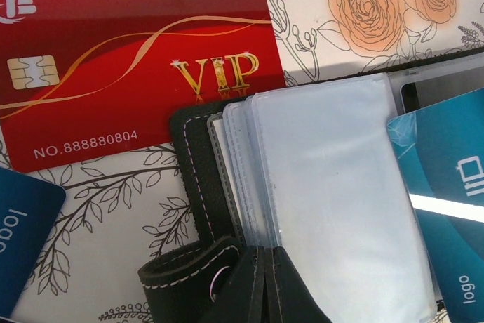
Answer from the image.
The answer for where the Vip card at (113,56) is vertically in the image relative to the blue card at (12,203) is up.
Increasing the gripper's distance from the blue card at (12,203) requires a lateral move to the right.
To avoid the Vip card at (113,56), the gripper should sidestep right.
